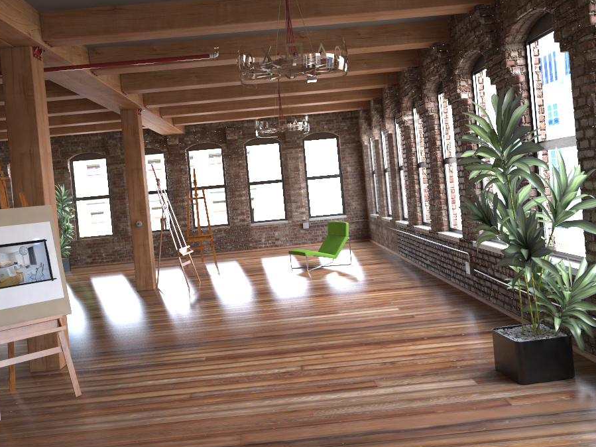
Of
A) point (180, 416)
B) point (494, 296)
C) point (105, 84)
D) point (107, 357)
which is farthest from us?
point (105, 84)

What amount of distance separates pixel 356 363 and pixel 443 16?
14.0 feet

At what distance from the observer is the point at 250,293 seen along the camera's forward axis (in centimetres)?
883

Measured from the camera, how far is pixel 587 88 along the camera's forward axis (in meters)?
4.25

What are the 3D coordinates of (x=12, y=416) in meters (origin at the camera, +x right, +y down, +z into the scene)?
(-2.15, 1.45, 4.47)

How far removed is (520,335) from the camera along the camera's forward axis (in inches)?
175

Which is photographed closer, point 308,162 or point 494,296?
point 494,296

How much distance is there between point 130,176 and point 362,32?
4.86 m

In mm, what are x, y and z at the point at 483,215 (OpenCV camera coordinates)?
(1348, -62, 4293)

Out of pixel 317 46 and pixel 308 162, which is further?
pixel 308 162

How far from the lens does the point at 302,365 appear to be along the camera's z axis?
16.7ft

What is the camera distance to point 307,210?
1496cm

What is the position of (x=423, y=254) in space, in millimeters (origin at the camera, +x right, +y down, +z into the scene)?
(2027, 492, 9532)

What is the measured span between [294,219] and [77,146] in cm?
573

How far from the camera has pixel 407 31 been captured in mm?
7020

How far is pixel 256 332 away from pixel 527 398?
312cm

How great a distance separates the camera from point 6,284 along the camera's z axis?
4640mm

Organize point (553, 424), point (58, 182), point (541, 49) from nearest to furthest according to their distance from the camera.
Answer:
point (553, 424) < point (541, 49) < point (58, 182)

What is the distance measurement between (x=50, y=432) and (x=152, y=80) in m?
5.53

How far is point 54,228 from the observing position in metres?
4.99

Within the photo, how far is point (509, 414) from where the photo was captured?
3.75 metres

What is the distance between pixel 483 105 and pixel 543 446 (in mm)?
4432

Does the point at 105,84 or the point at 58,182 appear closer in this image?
the point at 105,84
